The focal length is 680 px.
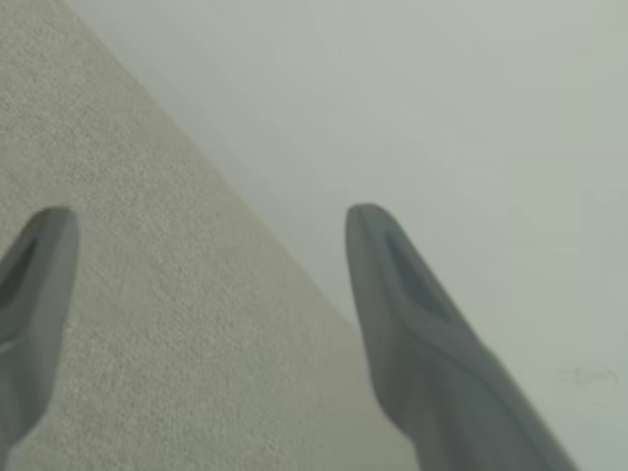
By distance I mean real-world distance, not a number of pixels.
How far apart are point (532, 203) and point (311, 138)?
0.813ft

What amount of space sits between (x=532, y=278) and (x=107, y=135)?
1.946 ft

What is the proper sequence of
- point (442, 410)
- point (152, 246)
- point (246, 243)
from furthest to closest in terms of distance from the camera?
point (246, 243)
point (152, 246)
point (442, 410)

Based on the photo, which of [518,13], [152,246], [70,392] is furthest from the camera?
[518,13]

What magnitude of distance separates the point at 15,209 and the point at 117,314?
64 millimetres

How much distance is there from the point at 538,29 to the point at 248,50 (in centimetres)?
26.3

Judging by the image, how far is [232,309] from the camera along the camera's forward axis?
390 millimetres

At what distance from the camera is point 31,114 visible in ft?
0.99

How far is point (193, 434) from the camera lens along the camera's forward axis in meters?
0.31

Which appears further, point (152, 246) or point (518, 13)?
point (518, 13)

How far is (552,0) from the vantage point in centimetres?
60.9

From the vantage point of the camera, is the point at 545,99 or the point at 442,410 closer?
the point at 442,410

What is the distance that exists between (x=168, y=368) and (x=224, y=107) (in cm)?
39.8

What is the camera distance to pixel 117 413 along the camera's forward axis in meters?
0.27

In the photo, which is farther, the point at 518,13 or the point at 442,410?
the point at 518,13

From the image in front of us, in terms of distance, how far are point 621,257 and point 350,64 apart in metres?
0.39

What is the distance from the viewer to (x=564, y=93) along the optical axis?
0.67m

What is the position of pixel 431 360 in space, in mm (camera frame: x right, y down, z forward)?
(13, 14, 80)

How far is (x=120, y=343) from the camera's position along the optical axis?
0.29 meters

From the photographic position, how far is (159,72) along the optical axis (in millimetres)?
635

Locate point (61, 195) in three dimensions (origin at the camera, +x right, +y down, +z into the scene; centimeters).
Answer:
(-11.2, -1.8, 29.5)

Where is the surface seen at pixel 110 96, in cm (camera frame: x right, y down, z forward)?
(-11.8, -8.2, 38.5)

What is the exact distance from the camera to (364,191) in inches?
28.73
